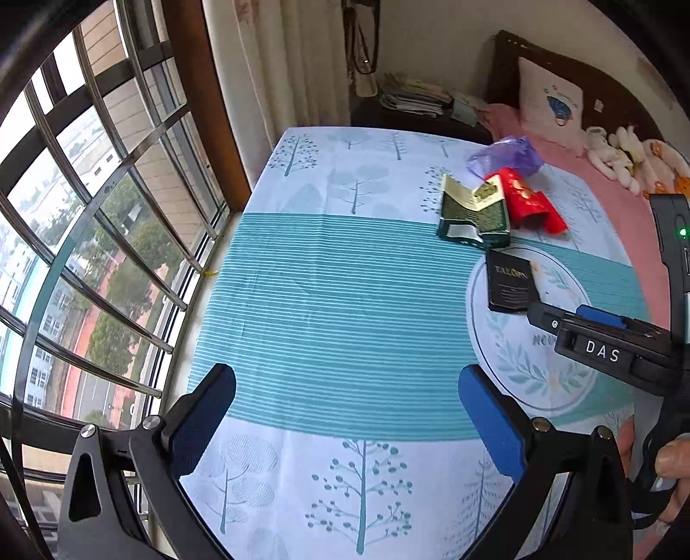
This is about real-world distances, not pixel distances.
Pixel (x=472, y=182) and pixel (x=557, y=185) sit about 22.0 centimetres from each other.
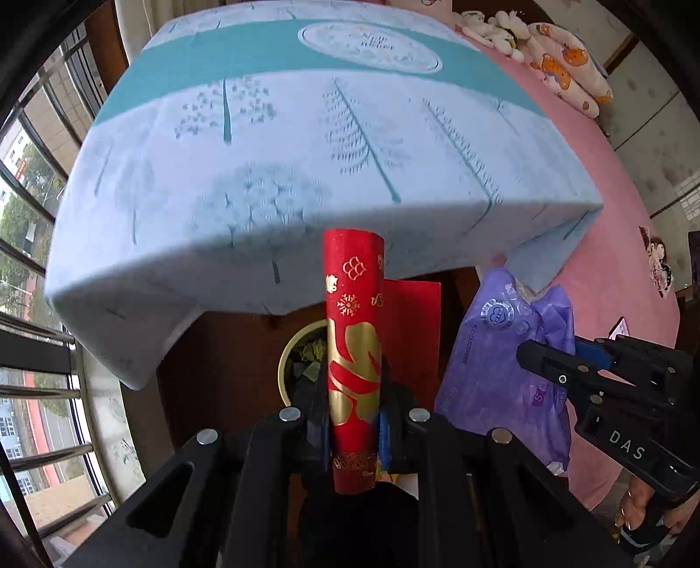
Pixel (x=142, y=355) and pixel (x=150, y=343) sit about 2.1 centimetres from each other.
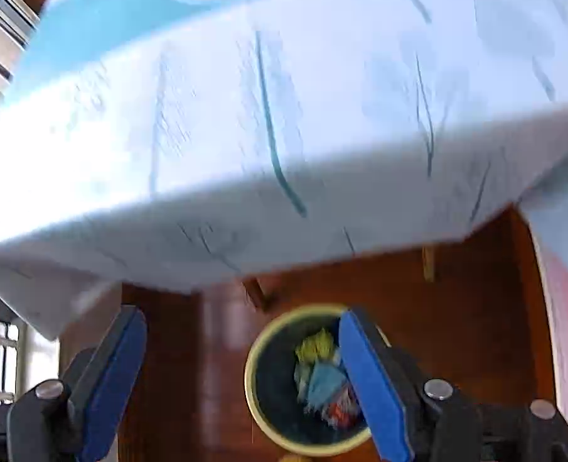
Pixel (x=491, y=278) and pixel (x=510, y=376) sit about 22.2 centimetres from each other.
